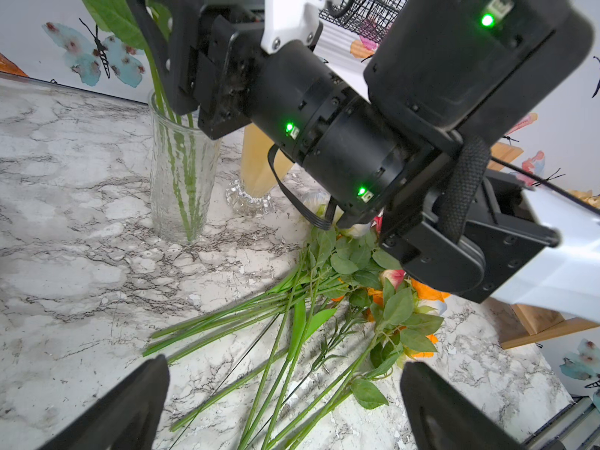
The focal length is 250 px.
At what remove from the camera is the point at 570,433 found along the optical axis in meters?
0.503

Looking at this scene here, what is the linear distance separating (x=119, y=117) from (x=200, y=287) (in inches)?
13.86

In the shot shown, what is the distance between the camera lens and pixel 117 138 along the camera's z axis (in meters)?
0.429

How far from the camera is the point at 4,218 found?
11.52 inches

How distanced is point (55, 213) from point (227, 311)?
0.266 metres

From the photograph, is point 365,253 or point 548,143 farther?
point 548,143

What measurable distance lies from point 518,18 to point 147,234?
0.412m

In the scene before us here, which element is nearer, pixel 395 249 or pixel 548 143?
pixel 395 249

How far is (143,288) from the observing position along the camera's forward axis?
32.1 cm

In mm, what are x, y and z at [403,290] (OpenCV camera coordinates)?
(153, 92, 386)

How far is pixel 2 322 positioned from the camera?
0.800 ft

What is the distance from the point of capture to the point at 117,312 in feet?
0.963

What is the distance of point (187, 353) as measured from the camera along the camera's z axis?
301 mm

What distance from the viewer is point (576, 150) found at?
0.631 metres

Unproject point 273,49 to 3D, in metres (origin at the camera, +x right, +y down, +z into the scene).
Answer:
(-0.015, -0.090, 0.140)

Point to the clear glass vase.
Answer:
(179, 175)

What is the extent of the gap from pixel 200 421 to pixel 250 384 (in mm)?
67

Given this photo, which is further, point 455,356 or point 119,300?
point 455,356
